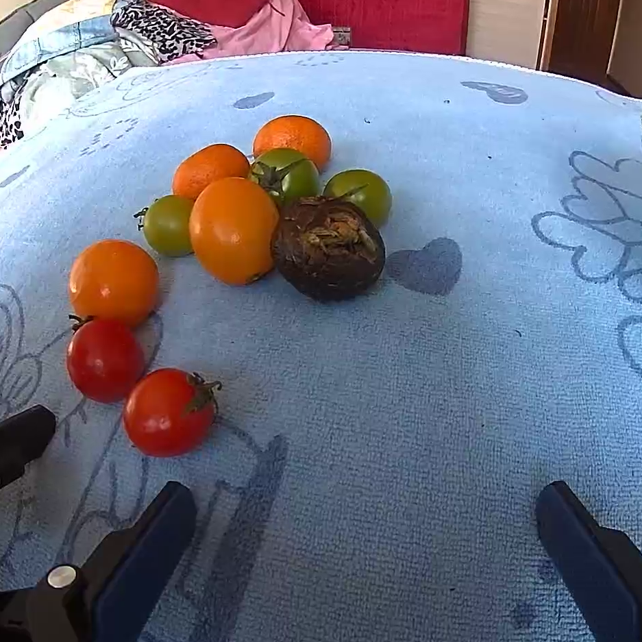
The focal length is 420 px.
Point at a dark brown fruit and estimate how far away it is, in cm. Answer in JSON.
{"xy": [328, 249], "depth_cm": 13.6}
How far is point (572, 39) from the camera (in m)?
3.261
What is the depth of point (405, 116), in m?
0.262
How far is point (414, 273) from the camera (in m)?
0.164
